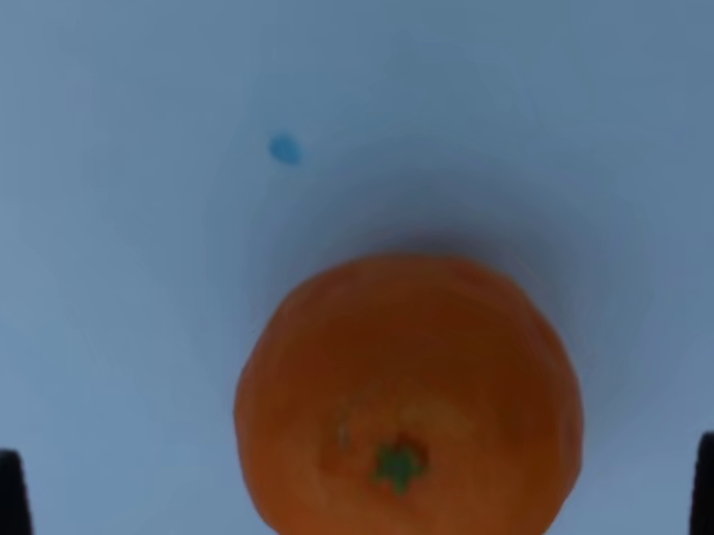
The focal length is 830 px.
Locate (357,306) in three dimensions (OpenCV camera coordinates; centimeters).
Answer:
(0.0, 0.8, 16.3)

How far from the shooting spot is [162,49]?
193 millimetres

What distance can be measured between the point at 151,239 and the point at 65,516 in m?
0.077

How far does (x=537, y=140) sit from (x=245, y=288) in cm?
7.7

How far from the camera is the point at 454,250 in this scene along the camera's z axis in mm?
199

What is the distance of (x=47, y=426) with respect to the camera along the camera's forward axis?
0.211 meters

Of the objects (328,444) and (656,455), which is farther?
(656,455)

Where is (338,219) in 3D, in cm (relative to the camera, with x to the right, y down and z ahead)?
(-0.4, -1.2, 19.9)

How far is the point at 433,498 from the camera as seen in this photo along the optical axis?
14.9cm

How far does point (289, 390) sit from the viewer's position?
0.513ft

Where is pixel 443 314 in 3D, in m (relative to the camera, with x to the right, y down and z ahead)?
(0.017, 0.009, 0.161)

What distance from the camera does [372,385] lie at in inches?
5.97

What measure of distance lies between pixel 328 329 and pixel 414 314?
0.017 m

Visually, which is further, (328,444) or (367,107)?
(367,107)

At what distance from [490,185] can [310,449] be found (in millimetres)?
79

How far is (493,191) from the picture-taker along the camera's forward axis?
19.6 cm

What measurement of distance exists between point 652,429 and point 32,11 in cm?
17.6

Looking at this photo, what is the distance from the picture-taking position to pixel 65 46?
19.4 centimetres

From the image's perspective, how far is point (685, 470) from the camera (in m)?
0.206

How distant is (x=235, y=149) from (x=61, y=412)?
0.081 meters

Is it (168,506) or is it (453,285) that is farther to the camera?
(168,506)
